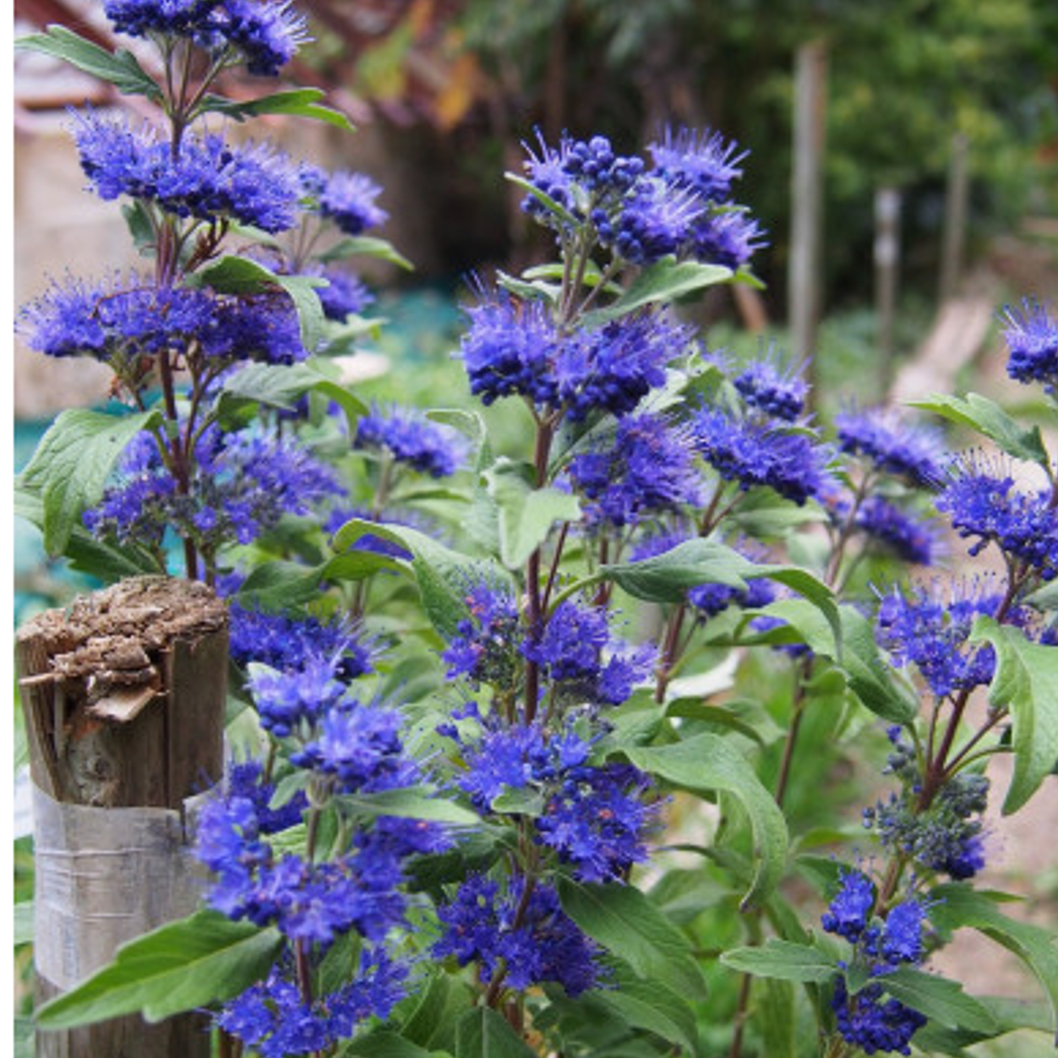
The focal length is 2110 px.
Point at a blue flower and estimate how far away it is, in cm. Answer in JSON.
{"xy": [162, 325], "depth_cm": 71.9}
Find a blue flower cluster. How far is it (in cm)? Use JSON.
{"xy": [309, 879], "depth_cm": 63.0}
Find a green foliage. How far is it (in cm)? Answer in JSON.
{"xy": [167, 972], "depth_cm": 61.6}
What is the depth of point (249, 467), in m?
0.779
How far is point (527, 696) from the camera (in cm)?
70.0
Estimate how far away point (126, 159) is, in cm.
71.4
